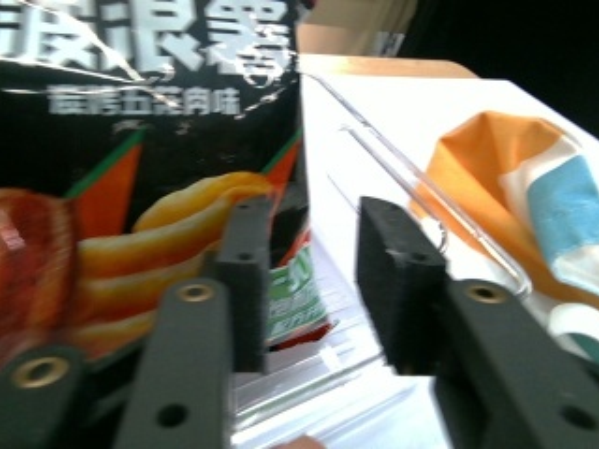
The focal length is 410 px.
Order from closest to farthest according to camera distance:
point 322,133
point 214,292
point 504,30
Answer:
point 214,292, point 322,133, point 504,30

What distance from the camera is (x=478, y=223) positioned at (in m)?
0.273

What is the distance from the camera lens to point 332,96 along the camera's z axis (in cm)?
39.9

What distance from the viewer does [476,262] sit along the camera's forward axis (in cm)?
25.6

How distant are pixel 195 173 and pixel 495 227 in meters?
0.218

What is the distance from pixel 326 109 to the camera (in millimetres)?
377

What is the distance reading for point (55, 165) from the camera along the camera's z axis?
109mm

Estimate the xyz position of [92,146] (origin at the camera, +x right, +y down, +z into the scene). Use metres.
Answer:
(-0.058, -0.022, 0.110)

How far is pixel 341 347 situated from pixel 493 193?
0.170 m

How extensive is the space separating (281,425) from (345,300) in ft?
0.254

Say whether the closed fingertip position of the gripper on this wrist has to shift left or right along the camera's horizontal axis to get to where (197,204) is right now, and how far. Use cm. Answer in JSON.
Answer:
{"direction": "left", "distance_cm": 3.4}

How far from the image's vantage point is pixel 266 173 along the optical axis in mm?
127

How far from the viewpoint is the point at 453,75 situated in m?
0.593

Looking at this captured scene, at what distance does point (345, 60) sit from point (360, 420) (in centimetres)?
45.5

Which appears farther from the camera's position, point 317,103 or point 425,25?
point 425,25

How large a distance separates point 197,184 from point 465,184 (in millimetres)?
224

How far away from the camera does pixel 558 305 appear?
0.737ft

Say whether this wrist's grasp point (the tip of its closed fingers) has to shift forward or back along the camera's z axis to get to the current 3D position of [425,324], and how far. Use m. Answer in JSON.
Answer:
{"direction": "back", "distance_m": 0.032}

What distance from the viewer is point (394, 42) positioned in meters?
1.816

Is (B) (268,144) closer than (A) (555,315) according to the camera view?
Yes

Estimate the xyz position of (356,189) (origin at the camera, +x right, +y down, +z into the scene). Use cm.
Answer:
(4.1, -2.5, 30.0)

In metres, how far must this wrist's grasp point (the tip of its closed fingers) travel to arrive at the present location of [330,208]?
0.167

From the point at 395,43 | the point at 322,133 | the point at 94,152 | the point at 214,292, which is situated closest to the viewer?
the point at 214,292

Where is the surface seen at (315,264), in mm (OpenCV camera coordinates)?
(9, 23, 237)

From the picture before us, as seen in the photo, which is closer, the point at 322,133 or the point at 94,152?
the point at 94,152

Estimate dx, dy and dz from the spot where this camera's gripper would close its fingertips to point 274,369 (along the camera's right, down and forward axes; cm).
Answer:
(-1.4, 6.3, 7.0)
